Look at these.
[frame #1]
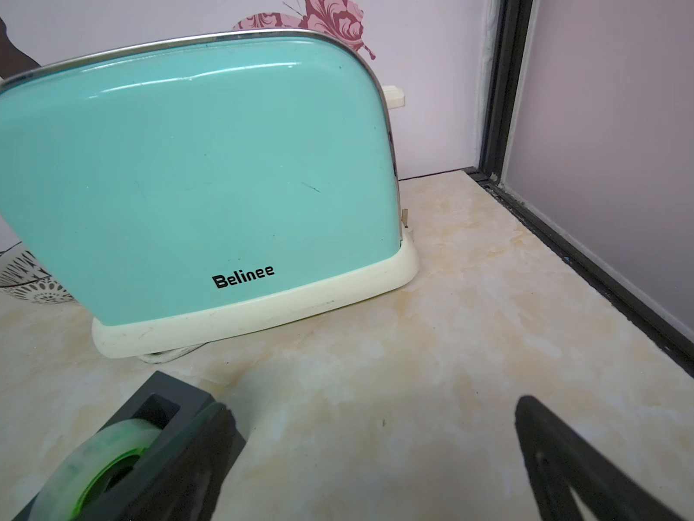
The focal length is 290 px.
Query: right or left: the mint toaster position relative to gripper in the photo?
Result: left
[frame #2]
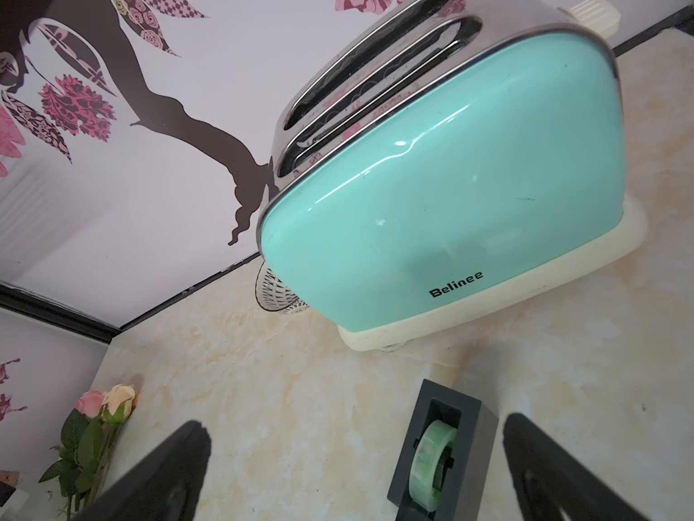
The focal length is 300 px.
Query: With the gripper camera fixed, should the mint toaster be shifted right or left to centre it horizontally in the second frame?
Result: left
